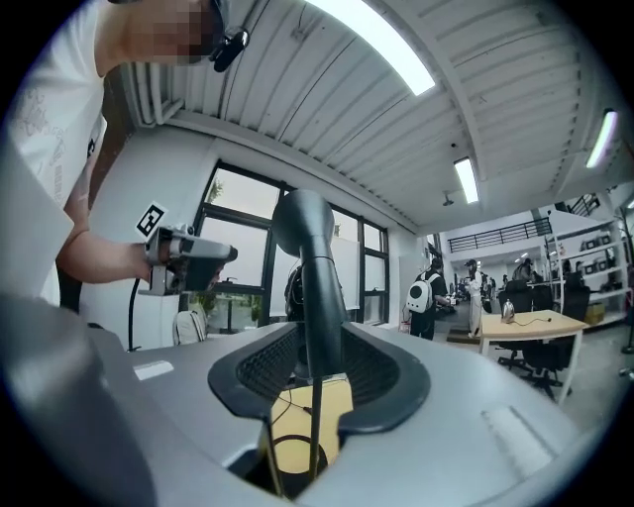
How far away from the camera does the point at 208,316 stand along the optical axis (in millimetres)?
1312

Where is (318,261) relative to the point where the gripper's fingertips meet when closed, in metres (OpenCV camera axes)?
(0.006, -0.041, 0.055)

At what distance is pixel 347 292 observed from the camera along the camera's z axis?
241.2 cm

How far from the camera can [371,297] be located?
2838mm

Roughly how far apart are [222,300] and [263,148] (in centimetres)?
181.1

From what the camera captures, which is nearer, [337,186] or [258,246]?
[258,246]

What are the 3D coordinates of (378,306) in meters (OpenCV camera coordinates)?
(1.258, 1.178, 2.948)

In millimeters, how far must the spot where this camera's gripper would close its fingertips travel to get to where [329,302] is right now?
36

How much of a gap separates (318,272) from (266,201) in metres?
1.996

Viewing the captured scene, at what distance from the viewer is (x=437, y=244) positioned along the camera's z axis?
5.712 meters

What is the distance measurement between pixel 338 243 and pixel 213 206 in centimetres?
187.7

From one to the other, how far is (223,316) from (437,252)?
752.2 cm

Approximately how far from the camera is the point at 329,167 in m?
2.053

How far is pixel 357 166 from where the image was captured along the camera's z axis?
2.017 m

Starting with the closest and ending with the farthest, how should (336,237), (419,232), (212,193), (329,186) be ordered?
(212,193), (329,186), (336,237), (419,232)

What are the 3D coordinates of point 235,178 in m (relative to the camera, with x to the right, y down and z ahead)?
(-1.090, -0.936, 1.679)

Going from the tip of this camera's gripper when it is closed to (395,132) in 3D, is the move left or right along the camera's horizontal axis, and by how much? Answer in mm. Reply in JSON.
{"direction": "right", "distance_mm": 894}

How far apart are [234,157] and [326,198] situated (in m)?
1.500

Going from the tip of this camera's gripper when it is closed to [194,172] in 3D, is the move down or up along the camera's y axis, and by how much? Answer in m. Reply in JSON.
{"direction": "up", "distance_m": 0.857}

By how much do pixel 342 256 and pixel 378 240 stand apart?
51.73 inches

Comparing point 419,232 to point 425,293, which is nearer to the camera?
point 425,293

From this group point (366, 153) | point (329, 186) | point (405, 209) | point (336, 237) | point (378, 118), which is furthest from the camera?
point (405, 209)

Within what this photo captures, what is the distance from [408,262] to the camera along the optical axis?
2811 mm

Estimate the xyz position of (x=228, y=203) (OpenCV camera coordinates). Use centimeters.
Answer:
(-109.6, -57.2, 159.5)

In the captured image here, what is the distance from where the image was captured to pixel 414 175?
6.563 feet

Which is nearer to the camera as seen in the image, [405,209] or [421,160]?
[421,160]

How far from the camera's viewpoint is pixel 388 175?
6.904ft
